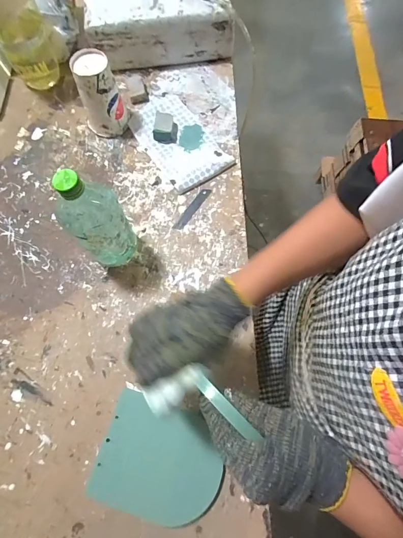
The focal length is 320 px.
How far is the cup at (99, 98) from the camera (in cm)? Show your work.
Endpoints: (85, 48), (114, 137)
Actual span ~ 17.1 cm
Apparent span = sqrt((114 - 85)**2 + (137 - 48)**2) = 94 px
Depth = focal length * actual span / apparent span = 320 * 17.1 / 94 = 58.2 cm
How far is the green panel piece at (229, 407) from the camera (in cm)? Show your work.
Endpoints: (198, 377), (258, 441)
Actual span ~ 8.4 cm
Apparent span = sqrt((258 - 198)**2 + (441 - 377)**2) = 88 px
Depth = focal length * actual span / apparent span = 320 * 8.4 / 88 = 30.5 cm
